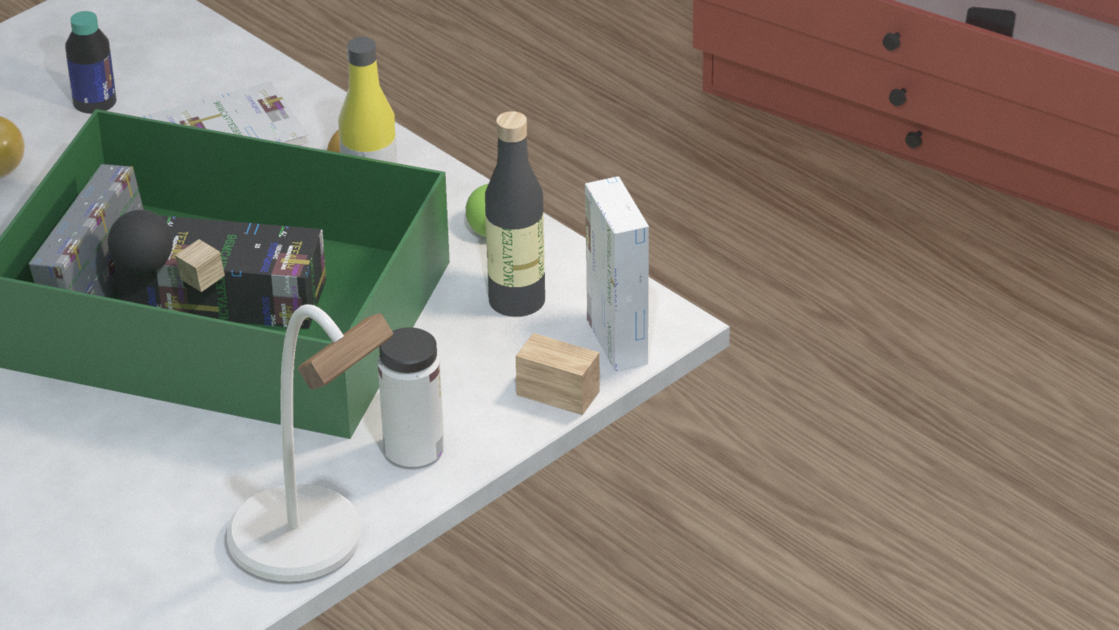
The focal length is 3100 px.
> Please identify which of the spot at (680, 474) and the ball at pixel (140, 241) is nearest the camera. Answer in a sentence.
It's the ball at pixel (140, 241).
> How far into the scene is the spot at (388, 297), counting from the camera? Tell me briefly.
Somewhere near 3.14 m.
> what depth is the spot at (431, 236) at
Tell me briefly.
Close to 3.24 m.
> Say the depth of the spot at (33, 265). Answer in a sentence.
I'd say 3.16 m.
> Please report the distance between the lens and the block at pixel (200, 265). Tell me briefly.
Estimated at 3.16 m.
